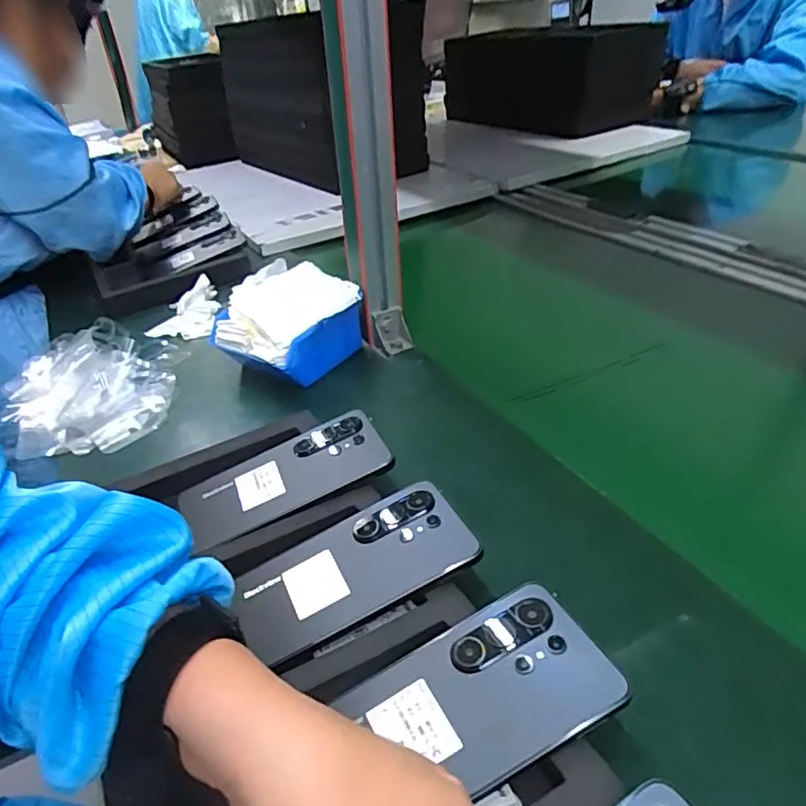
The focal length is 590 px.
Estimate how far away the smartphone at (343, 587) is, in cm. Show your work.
Opposite edges: (243, 634), (458, 515)
Real size across the line of sight ≈ 15.9 cm
Size in the image = √((458 - 243)² + (634 - 515)²) = 246 px
Depth = focal length × real size / size in the image = 590 × 15.9 / 246 = 38.1 cm
